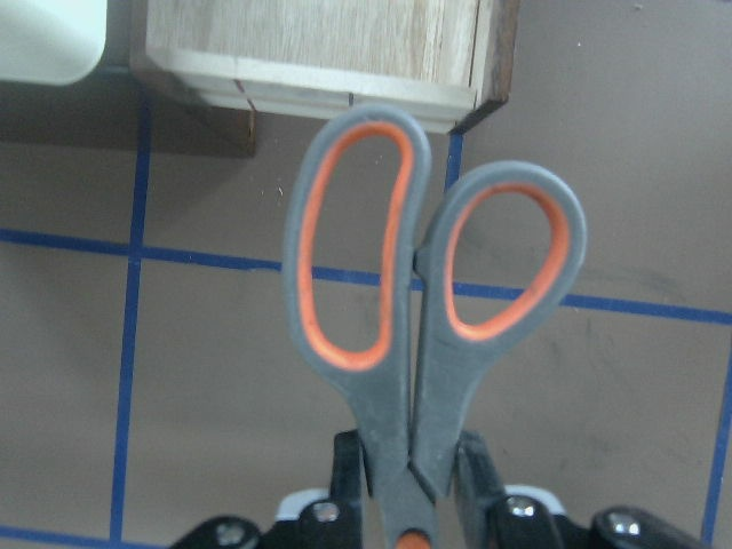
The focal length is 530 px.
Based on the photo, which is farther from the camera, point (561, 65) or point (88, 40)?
point (561, 65)

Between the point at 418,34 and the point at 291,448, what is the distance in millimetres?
317

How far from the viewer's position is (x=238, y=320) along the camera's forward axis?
42.0 centimetres

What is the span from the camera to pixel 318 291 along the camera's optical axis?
418mm

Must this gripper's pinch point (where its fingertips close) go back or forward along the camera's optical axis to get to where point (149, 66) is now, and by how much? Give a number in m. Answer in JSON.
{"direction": "forward", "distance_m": 0.060}

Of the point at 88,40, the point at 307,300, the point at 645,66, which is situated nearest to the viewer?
the point at 307,300

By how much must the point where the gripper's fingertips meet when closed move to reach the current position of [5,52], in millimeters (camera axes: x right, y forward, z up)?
(-137, 22, 135)

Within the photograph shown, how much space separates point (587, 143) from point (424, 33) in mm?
188

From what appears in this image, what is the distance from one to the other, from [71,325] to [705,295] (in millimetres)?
501

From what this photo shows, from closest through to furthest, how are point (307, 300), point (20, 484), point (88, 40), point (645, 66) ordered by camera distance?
point (307, 300) → point (88, 40) → point (645, 66) → point (20, 484)

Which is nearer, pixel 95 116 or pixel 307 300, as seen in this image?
pixel 307 300

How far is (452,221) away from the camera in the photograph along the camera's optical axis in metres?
0.142

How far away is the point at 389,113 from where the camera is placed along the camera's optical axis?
141mm

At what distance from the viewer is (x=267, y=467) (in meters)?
0.429

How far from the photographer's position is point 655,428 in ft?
1.389

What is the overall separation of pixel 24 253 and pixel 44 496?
0.199 meters

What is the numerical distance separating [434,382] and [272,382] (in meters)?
0.300

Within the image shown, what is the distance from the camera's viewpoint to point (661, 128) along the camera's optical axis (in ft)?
1.336

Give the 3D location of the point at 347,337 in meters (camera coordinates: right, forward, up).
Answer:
(-0.016, 0.421, -0.049)

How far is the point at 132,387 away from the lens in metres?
0.425

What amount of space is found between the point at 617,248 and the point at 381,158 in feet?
0.645

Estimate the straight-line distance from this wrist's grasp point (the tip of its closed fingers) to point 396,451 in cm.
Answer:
1.5

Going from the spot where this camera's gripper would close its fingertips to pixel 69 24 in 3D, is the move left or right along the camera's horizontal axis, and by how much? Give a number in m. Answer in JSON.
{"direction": "left", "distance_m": 0.114}

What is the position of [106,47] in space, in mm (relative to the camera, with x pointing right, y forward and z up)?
(-99, 200, 87)

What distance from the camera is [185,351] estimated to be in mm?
422

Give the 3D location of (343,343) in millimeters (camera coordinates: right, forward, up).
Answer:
(-19, 421, -53)
